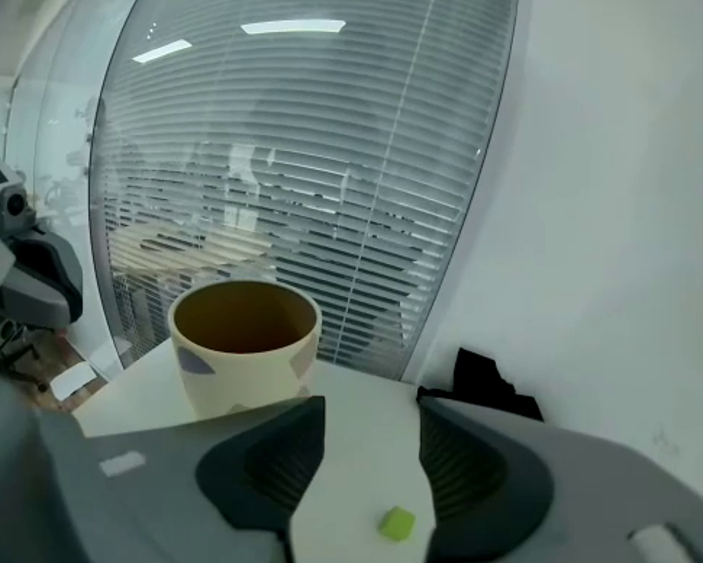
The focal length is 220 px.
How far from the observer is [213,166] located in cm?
40.1

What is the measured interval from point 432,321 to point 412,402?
0.554ft

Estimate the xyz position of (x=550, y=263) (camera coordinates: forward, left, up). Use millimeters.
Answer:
(291, -342, 35)

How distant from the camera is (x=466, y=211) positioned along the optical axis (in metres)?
0.343

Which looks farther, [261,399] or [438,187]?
[438,187]

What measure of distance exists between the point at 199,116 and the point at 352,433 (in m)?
0.689

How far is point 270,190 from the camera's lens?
0.400m

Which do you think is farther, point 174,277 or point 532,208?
point 174,277

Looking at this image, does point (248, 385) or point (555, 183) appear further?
point (555, 183)

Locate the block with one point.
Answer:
[397,524]

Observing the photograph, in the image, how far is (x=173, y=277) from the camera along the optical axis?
0.510m

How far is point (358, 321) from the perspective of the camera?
450mm

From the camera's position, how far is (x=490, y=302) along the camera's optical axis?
0.343m

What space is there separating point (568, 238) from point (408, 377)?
0.414 meters

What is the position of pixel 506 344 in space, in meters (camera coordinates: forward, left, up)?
(0.353, -0.299, -0.122)

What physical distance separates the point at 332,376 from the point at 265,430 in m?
0.385

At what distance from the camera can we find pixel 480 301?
348 mm

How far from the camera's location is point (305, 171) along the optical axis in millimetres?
377
